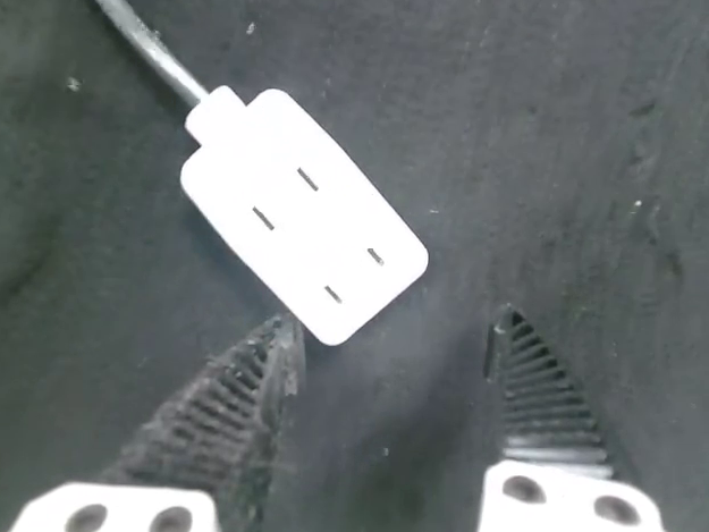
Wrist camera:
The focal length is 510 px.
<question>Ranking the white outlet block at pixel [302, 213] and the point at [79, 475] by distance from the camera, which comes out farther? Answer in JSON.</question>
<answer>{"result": "point at [79, 475]"}</answer>
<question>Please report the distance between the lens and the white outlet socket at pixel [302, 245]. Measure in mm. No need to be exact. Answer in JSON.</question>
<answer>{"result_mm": 107}</answer>
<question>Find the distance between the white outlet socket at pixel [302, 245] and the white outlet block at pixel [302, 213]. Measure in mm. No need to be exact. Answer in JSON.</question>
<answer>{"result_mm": 7}</answer>
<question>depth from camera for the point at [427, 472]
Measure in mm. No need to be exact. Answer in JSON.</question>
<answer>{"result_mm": 143}</answer>
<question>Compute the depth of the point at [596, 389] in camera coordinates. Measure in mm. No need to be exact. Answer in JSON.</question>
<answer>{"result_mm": 145}</answer>
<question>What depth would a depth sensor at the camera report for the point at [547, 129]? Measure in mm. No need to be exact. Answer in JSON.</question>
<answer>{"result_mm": 127}</answer>
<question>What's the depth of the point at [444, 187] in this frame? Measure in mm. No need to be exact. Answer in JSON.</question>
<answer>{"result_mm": 127}</answer>
